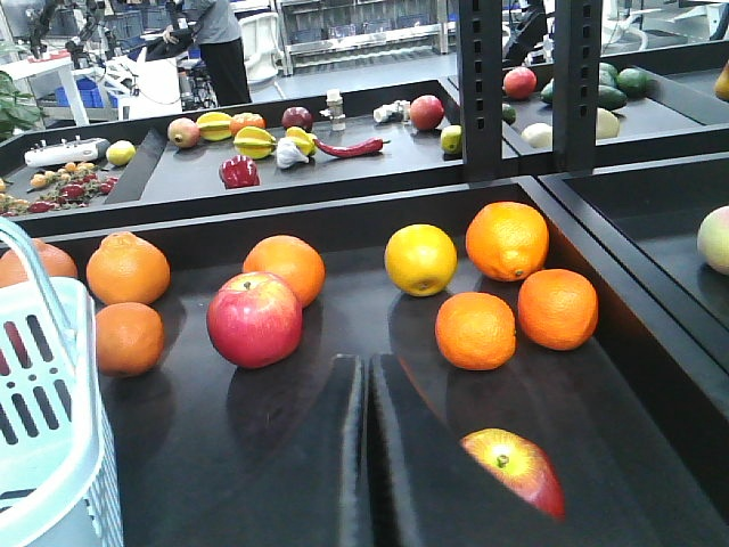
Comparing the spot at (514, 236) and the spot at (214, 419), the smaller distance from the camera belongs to the spot at (214, 419).
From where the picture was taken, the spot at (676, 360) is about 402 millimetres away.
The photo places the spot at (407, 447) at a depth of 81 millimetres.
